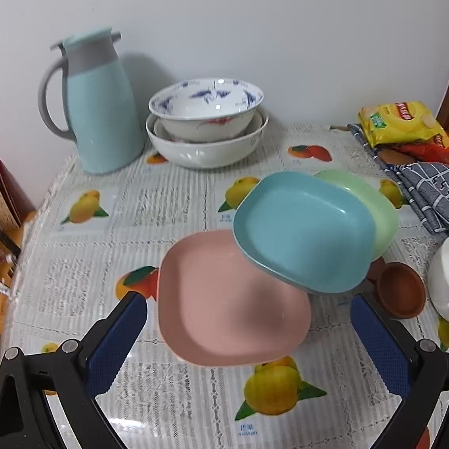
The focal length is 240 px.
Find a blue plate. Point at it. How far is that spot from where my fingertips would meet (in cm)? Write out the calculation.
Where the fingertips would meet: at (248, 288), depth: about 13.1 cm
Blue plate: at (303, 228), depth: about 26.1 cm
Forward = object depth - fingertip depth = 26.1 - 13.1 = 13.0 cm
Right of the fingertips: about 5.9 cm
Down from the fingertips: about -3.0 cm
Total distance = sqrt(forward^2 + right^2 + down^2) = sqrt(13.0^2 + 5.9^2 + (-3.0)^2) = 14.6 cm
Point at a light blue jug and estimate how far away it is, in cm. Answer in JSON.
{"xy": [95, 104], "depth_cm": 27.1}
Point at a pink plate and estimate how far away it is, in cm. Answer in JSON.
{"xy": [232, 300], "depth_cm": 23.7}
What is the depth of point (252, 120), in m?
0.374
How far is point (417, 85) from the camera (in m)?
0.446
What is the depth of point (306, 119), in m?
0.502
